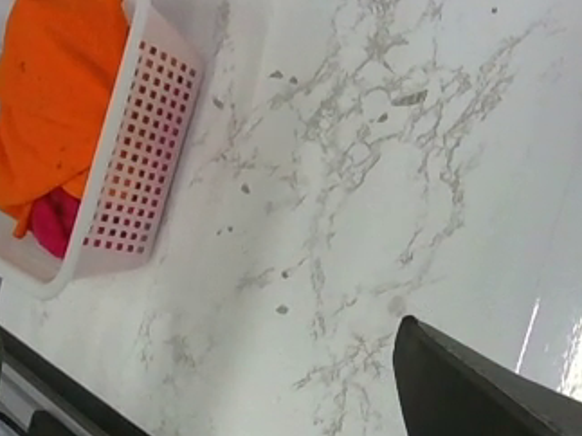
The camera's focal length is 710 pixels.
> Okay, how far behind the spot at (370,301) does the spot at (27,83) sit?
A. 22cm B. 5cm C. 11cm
C
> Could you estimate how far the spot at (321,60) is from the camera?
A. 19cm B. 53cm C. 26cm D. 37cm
B
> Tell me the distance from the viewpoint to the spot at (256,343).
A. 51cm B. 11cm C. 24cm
A
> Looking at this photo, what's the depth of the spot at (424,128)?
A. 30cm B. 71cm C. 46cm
C
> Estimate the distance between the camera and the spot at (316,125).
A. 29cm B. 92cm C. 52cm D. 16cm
C
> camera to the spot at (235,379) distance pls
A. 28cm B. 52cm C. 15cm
B
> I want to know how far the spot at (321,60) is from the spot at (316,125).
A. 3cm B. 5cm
B
